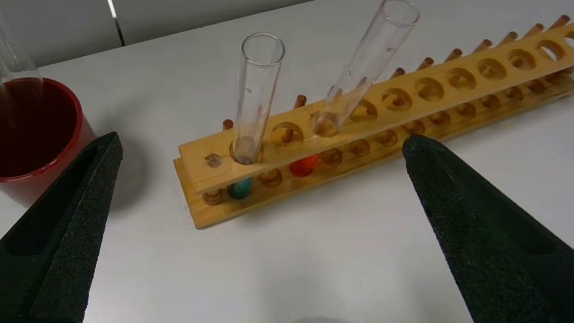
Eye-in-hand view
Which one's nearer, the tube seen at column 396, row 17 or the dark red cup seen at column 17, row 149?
The tube
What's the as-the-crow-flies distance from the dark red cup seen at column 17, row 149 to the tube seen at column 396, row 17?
27 centimeters
